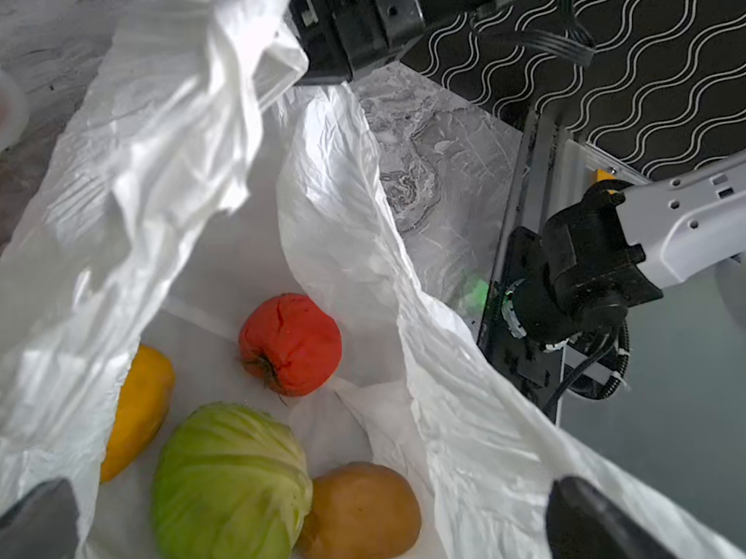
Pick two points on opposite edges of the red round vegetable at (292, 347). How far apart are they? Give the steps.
True size ≈ 7.3 cm
Edges: (254, 311), (327, 380)
Size in pixels = √((327 - 254)² + (380 - 311)²) = 100 px
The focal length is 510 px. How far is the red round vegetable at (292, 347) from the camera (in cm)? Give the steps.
Distance = focal length × true size / size in pixels = 510 × 7.3 / 100 = 37.2 cm
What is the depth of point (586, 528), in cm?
8.4
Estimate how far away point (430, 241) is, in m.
0.53
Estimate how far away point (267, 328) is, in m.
0.38
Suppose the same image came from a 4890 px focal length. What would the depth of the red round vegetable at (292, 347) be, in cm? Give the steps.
Distance = focal length × true size / size in pixels = 4890 × 7.3 / 100 = 357.0 cm
